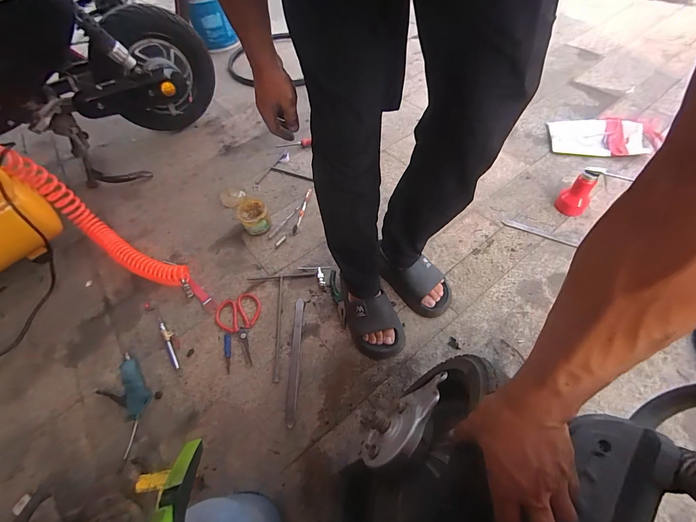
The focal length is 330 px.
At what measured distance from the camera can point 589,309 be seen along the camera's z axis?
0.736 feet

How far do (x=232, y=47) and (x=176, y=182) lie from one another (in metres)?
0.897

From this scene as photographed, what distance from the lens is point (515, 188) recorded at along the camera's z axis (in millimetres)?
995

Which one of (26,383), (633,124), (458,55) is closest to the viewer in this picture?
(458,55)

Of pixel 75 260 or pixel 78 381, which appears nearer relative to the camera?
pixel 78 381

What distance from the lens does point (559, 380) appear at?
24.7cm

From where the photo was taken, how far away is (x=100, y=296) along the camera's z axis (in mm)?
862

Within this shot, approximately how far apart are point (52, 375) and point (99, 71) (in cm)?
89.4

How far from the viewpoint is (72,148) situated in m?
1.205

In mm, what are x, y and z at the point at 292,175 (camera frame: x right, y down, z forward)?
(-191, -293, 1110)

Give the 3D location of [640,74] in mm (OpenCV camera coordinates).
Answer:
(1144, -728, 1271)

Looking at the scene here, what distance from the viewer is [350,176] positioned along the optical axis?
0.547 meters

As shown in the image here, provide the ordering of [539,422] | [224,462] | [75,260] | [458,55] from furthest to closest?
1. [75,260]
2. [224,462]
3. [458,55]
4. [539,422]

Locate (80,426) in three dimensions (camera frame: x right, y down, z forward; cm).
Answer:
(-55.8, 34.5, 67.9)

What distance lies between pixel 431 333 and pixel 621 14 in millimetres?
1878

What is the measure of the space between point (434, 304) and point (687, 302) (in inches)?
23.44

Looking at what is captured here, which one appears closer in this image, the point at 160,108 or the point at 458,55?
the point at 458,55

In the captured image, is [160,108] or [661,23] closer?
[160,108]

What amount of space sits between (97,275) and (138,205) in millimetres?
255

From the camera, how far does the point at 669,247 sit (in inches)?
7.13

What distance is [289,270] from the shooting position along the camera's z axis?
88.5cm

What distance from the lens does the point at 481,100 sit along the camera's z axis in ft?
1.413

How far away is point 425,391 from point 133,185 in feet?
3.777
